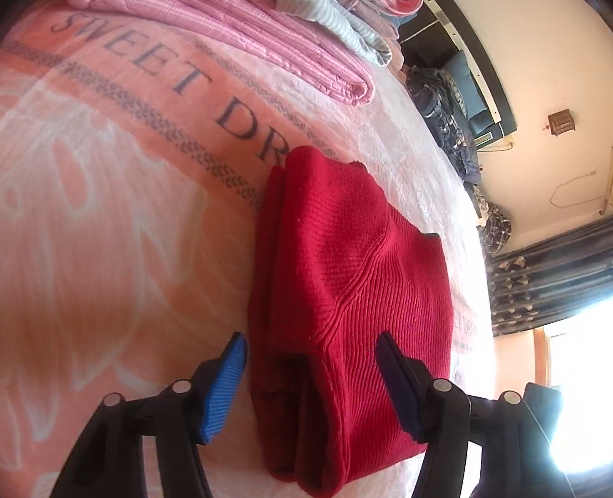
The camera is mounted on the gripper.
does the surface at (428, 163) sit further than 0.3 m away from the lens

Yes

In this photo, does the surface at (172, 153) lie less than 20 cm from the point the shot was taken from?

Yes

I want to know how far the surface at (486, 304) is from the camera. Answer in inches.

31.4 in

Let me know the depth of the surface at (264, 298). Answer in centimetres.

14.8 cm

